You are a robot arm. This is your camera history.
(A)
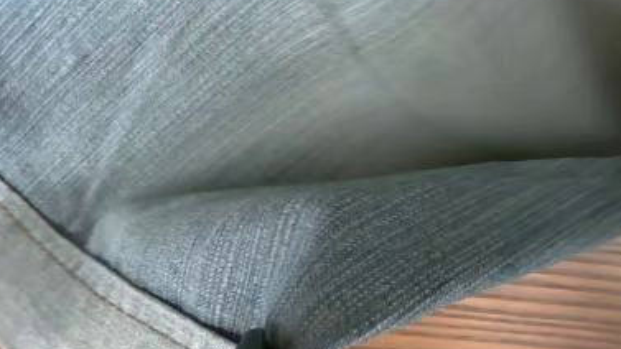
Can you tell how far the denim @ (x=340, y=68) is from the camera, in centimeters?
16.6
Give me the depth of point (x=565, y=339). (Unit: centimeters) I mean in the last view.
24.8
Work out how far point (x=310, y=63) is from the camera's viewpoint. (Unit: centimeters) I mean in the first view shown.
16.5
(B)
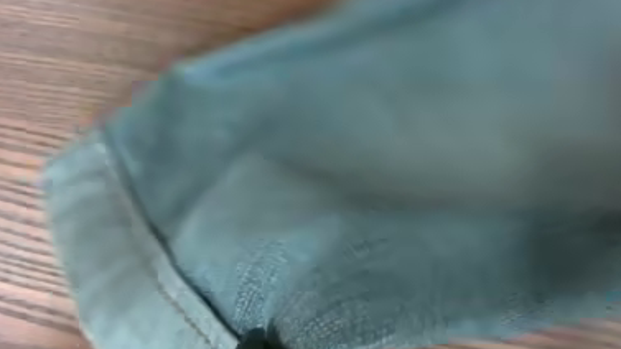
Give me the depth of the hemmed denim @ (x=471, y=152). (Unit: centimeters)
27.0
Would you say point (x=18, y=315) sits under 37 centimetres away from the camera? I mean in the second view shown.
Yes
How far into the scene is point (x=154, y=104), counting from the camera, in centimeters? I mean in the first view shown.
16.8
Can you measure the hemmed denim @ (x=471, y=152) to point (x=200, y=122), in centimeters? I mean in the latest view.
13.5
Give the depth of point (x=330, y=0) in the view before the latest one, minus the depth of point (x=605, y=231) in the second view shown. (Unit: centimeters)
-13.0
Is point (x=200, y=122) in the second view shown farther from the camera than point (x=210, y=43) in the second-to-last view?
Yes
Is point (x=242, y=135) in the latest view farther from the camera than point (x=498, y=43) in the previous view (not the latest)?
Yes
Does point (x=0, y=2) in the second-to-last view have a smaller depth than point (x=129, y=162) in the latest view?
Yes
